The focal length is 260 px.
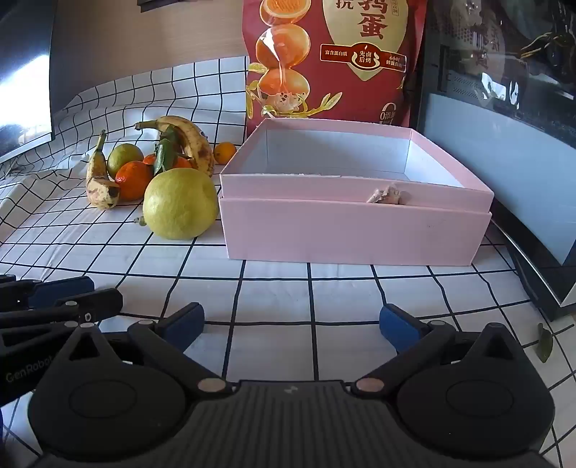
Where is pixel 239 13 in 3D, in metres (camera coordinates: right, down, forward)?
(-0.090, -0.396, 0.335)

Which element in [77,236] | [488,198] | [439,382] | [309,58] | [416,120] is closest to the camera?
[439,382]

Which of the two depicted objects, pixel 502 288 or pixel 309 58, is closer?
pixel 502 288

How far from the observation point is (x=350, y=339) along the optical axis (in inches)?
5.75

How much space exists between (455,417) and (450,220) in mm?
157

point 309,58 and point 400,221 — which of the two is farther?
point 309,58

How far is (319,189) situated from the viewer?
165 millimetres

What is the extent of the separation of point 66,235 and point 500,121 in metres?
0.485

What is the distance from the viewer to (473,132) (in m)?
0.237

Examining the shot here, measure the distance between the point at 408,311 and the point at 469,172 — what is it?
0.134 meters

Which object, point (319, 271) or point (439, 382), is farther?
point (319, 271)

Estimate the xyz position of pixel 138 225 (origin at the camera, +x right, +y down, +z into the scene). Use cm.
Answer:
(-15.6, -1.7, 24.4)

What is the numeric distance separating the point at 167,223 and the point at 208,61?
14.49 inches

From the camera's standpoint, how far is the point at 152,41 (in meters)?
0.349

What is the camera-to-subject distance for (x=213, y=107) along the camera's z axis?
434 millimetres

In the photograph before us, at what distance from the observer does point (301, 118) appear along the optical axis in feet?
1.033

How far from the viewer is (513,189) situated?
0.183 m

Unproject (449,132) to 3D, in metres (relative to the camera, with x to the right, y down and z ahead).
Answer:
(0.210, -0.144, 0.290)

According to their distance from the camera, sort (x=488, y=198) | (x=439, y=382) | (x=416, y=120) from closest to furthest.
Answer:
1. (x=439, y=382)
2. (x=488, y=198)
3. (x=416, y=120)

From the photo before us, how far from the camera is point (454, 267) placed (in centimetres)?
19.0

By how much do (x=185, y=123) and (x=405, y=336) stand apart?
0.380 metres

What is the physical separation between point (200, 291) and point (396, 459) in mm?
165

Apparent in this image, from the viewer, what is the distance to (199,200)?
190 millimetres
